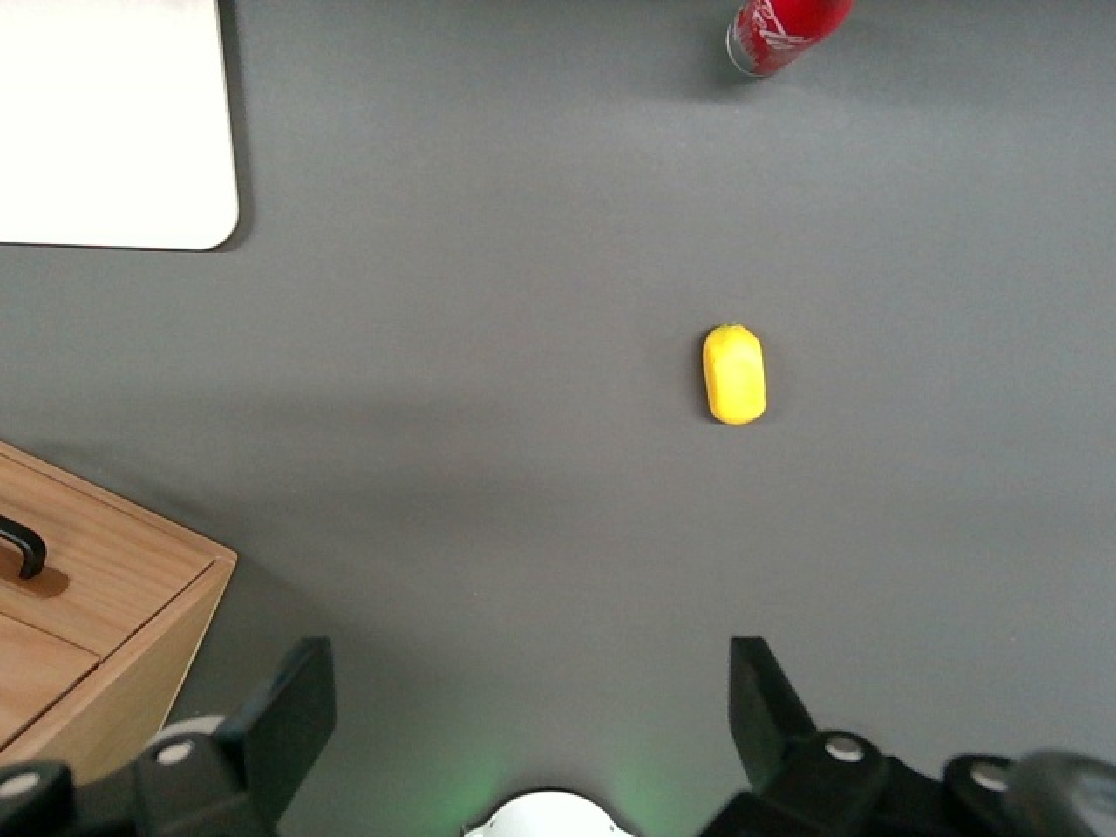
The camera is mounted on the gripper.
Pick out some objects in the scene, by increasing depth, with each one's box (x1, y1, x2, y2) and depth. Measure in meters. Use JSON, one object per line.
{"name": "wooden drawer cabinet", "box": [0, 443, 235, 783], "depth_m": 0.465}
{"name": "white rectangular board", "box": [0, 0, 239, 251], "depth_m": 0.504}
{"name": "yellow capsule-shaped object", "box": [703, 324, 766, 425], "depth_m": 0.519}

